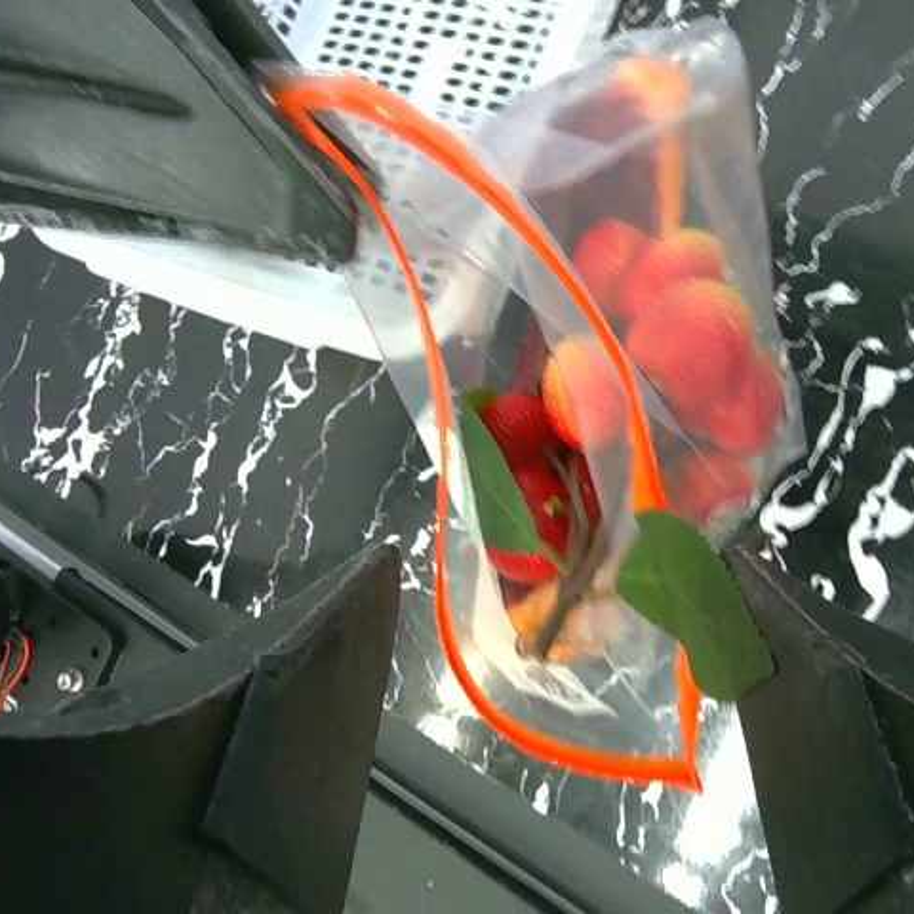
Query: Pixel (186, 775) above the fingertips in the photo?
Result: no
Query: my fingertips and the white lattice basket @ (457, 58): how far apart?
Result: 383 millimeters
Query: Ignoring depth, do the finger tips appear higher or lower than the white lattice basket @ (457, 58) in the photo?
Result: lower
